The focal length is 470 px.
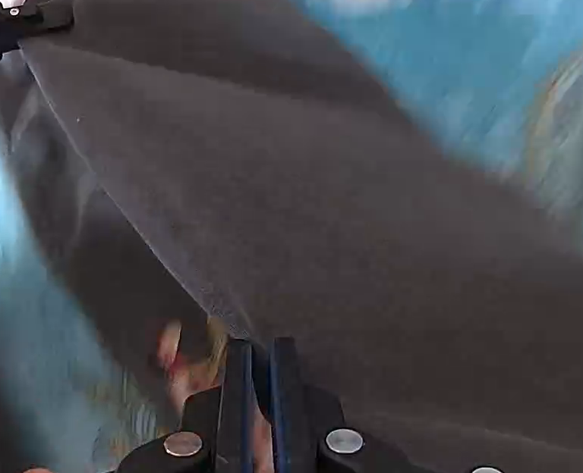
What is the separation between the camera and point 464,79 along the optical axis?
249 millimetres

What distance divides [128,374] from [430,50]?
260mm

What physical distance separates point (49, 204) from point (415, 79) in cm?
25.4

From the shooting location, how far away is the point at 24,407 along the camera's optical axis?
0.26 metres

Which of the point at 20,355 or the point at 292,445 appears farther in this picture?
the point at 20,355

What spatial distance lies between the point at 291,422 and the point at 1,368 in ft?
0.93

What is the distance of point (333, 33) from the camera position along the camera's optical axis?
0.29 metres

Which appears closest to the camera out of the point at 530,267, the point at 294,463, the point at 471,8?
the point at 294,463

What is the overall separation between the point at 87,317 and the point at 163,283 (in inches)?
2.35

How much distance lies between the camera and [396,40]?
0.27 m

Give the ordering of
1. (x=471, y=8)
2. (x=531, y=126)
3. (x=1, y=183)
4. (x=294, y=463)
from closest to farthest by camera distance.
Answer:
1. (x=294, y=463)
2. (x=531, y=126)
3. (x=471, y=8)
4. (x=1, y=183)

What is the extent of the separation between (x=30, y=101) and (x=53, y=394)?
8.37 inches

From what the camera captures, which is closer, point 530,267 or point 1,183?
point 530,267

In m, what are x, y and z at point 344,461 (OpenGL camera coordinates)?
(0.009, -0.038, -0.072)

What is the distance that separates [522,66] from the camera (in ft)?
0.79

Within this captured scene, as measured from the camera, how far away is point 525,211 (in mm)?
212

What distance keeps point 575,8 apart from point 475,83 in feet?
0.34

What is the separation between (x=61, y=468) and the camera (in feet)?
0.78

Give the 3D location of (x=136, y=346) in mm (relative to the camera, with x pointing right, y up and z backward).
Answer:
(-85, -61, -244)

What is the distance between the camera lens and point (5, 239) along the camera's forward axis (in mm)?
312

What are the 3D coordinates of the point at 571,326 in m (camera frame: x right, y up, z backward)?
(0.128, -0.040, -0.183)

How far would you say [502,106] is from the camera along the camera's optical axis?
0.24 metres
